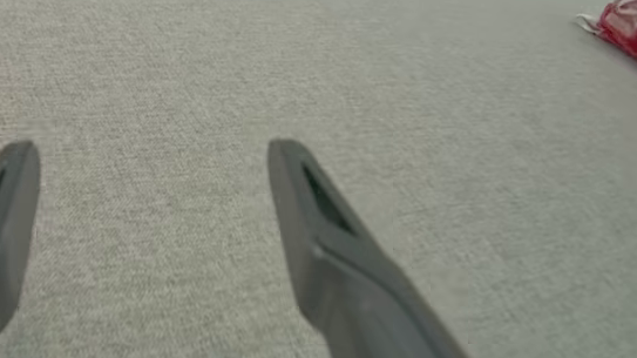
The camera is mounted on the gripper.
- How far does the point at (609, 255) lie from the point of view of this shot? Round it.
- 24 centimetres
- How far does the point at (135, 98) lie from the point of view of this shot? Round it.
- 20 centimetres
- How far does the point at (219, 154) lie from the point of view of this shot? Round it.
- 20 centimetres
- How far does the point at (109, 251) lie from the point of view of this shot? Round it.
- 15 centimetres
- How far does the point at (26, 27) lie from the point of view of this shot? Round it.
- 21 centimetres
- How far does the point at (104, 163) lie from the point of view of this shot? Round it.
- 17 centimetres
